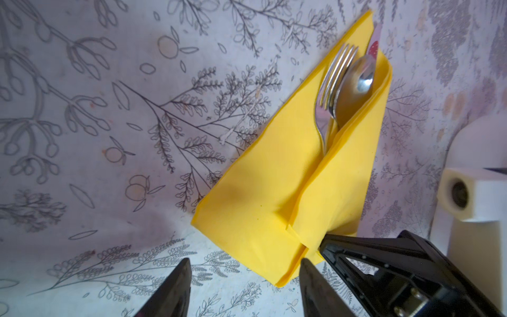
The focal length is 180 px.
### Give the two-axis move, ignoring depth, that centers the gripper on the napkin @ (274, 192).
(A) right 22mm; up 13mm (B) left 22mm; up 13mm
A

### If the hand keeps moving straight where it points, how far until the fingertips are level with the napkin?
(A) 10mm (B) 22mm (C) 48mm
C

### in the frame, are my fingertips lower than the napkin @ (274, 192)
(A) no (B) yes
B

